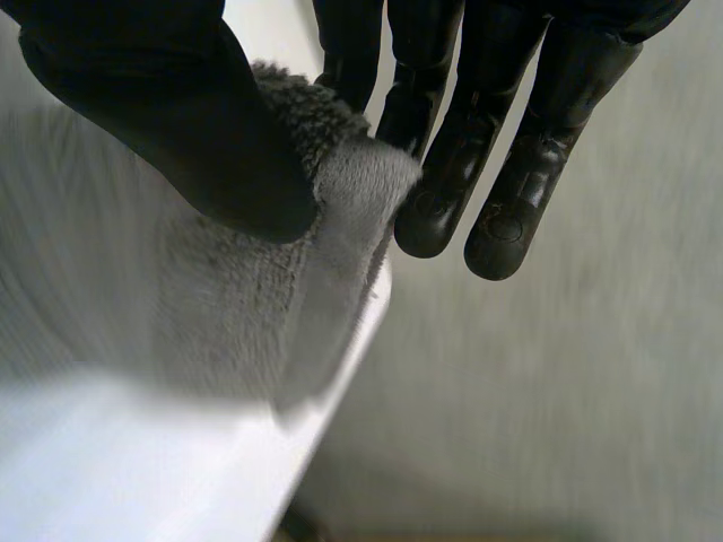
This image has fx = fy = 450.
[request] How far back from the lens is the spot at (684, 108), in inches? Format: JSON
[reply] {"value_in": 22.7}
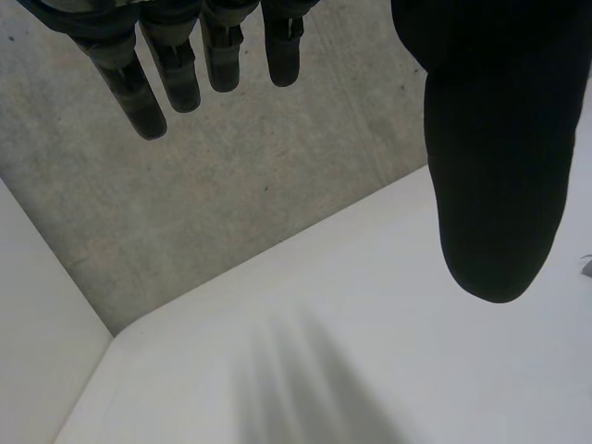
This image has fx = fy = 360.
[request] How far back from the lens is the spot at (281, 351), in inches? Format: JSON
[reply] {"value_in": 16.6}
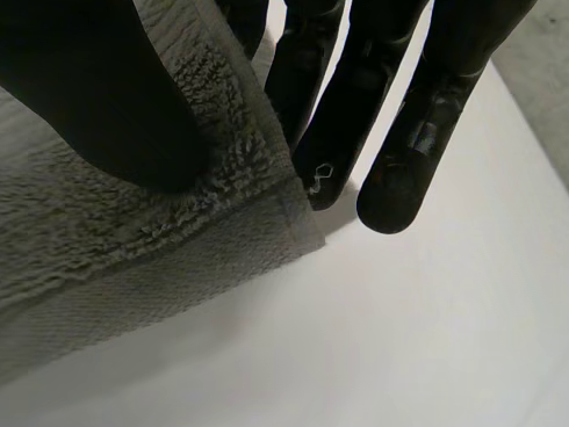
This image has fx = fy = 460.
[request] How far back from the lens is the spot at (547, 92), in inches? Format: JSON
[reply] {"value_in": 23.8}
